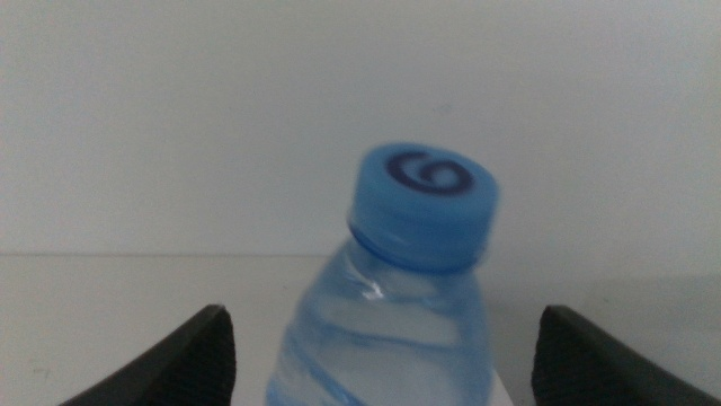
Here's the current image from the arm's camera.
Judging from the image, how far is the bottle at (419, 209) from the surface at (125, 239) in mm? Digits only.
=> 188
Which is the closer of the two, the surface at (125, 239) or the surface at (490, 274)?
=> surface at (125, 239)
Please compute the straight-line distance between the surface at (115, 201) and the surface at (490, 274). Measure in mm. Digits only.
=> 267
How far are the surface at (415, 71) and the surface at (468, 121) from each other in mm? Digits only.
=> 51
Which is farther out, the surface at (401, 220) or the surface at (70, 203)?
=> surface at (401, 220)
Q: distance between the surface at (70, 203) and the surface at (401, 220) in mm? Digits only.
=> 202
